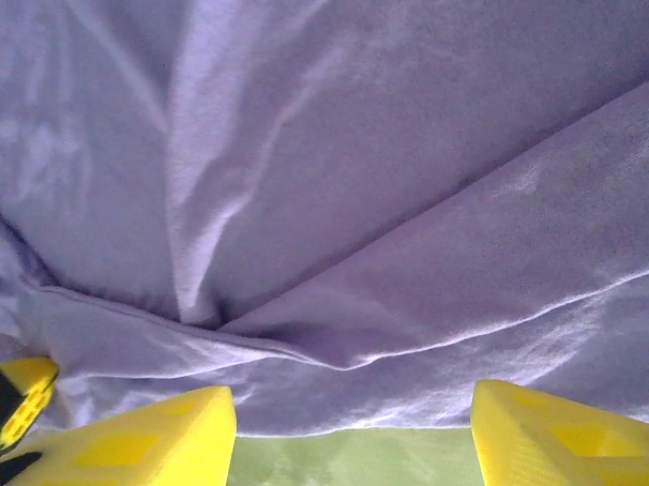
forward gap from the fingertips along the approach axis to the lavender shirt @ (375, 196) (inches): 3
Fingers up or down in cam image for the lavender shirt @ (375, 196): up
